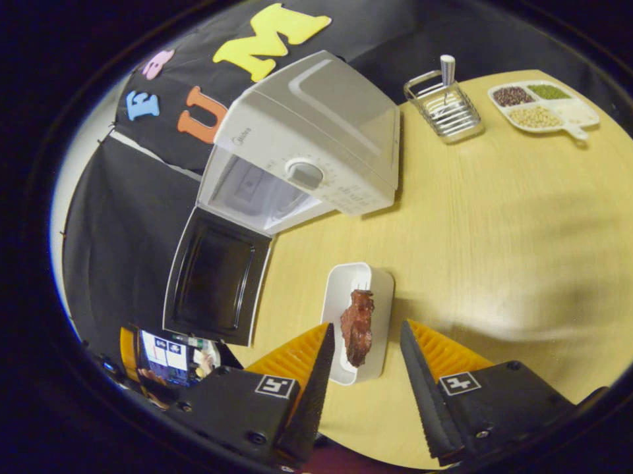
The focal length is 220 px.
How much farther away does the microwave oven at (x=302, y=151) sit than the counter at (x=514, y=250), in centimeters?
7.1 centimetres
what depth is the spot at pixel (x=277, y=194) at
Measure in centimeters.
58.2 centimetres
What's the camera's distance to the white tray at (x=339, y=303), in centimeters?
24.9 centimetres
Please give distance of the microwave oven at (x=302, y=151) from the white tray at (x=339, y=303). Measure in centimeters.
20.1 centimetres
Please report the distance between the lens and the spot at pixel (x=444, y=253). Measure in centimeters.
19.2 centimetres
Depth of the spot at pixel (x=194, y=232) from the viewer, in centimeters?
48.5 centimetres
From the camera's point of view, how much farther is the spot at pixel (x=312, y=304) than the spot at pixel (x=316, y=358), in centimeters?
24.9 centimetres
